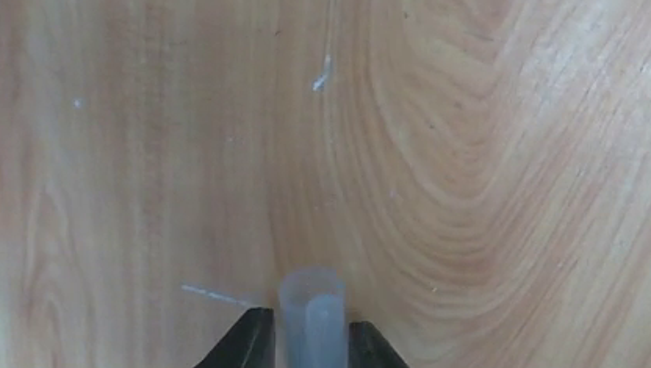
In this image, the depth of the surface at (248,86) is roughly 0.13 meters.
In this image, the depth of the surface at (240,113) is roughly 0.13 meters.
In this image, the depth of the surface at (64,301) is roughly 0.16 meters.
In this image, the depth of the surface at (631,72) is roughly 0.12 meters.
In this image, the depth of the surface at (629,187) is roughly 0.13 meters.
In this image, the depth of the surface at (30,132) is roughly 0.14 meters.
